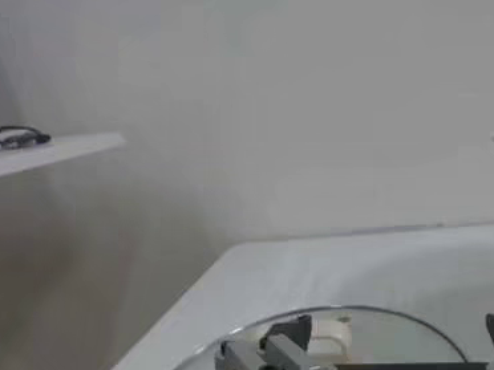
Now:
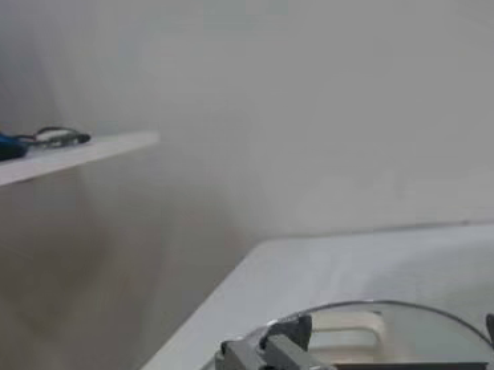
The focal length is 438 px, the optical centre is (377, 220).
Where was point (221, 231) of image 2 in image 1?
[192, 233]
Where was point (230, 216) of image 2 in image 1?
[201, 219]
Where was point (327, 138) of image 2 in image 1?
[300, 140]
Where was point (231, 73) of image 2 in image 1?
[202, 72]
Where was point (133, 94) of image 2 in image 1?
[99, 93]
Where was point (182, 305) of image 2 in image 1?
[152, 309]
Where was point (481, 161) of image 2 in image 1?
[455, 164]
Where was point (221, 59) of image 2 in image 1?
[191, 57]
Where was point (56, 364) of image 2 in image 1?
out of view
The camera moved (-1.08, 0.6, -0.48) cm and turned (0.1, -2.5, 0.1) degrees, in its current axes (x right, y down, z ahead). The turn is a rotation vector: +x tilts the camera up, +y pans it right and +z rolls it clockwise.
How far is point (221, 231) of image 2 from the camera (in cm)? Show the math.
In image 1: (192, 233)
Lens distortion: small
Corrected for the turn = (192, 233) rotated by (-0.1, 2.5, -0.1) degrees = (214, 234)
Parallax in x = 214 − 221 = -7 px, too small to triangulate
Depth by eye ≈ 76.0 cm
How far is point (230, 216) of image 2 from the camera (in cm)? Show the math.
In image 1: (201, 219)
Lens distortion: small
Corrected for the turn = (201, 219) rotated by (-0.1, 2.5, -0.1) degrees = (223, 220)
Parallax in x = 223 − 230 = -7 px, too small to triangulate
Depth by eye ≈ 75.0 cm
